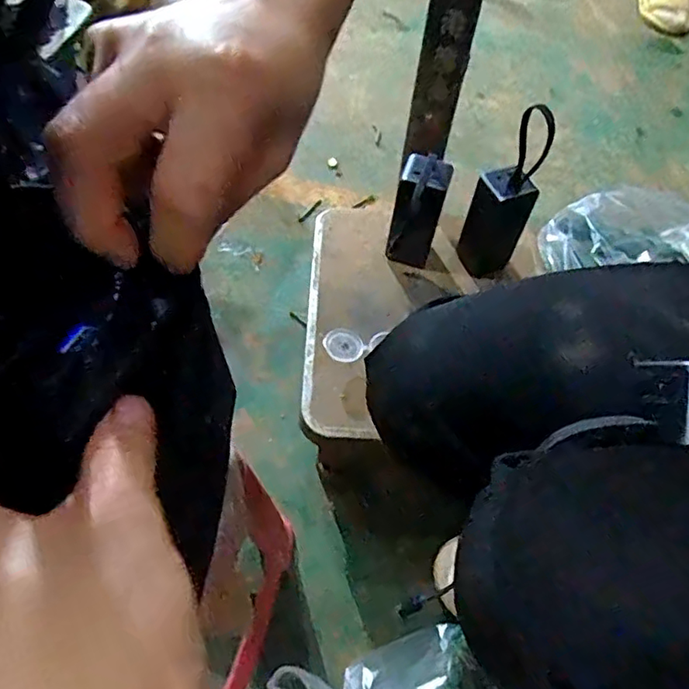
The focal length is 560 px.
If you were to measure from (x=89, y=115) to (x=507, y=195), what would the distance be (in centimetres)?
53.9

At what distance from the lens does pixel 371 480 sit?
0.66m

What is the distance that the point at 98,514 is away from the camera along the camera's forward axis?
132mm

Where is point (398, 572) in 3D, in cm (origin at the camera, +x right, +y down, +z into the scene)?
(5.9, 25.1, 62.1)

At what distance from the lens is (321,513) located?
2.136ft

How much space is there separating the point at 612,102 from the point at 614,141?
0.13 m

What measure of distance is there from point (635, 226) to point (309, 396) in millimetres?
568

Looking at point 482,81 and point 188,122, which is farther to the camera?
point 482,81

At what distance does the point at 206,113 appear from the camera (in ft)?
0.54

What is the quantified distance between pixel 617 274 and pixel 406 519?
1.183 feet

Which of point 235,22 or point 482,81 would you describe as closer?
point 235,22

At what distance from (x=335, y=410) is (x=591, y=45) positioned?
3.960ft

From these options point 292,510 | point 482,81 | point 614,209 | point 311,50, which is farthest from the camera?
point 482,81

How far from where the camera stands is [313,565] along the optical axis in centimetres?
62.5

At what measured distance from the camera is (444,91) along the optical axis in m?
0.70

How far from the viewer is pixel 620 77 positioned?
1246 mm

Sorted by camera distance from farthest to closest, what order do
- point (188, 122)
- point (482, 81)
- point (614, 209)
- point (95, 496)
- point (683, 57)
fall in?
1. point (683, 57)
2. point (482, 81)
3. point (614, 209)
4. point (188, 122)
5. point (95, 496)

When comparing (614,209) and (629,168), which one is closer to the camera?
(614,209)

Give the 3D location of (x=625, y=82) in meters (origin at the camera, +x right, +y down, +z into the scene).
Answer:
(0.616, -0.574, 1.236)

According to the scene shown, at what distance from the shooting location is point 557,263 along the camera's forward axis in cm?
80.9

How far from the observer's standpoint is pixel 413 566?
2.048ft

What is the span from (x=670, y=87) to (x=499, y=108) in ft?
1.44

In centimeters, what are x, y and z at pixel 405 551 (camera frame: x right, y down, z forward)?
(6.8, 23.2, 63.3)
